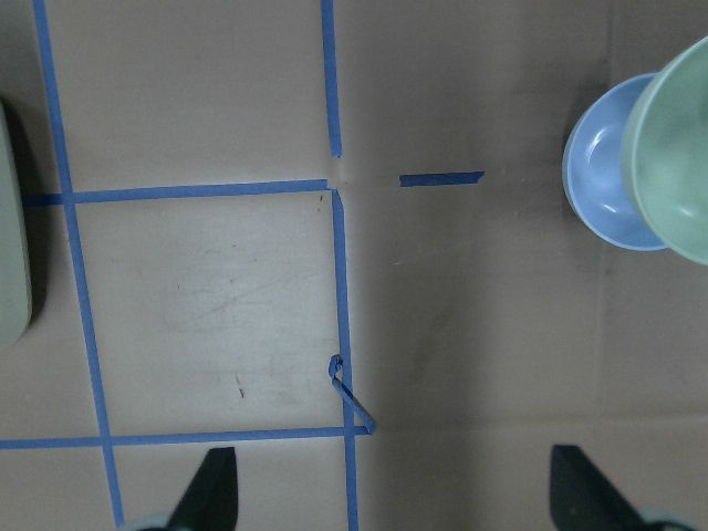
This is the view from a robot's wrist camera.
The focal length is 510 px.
How far must the jaws travel forward to reach the level of the green bowl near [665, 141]? In metres, please. Answer in a sentence. Answer: It's 0.226 m.
How far does the green bowl sit to either side of the jaws? In metres, please. Tell me briefly. Answer: Approximately 0.213 m right.
What vertical correction in the tool frame aligns the tool tip with the green bowl? In metres, please. Answer in a sentence. Answer: Nudge it 0.127 m up.
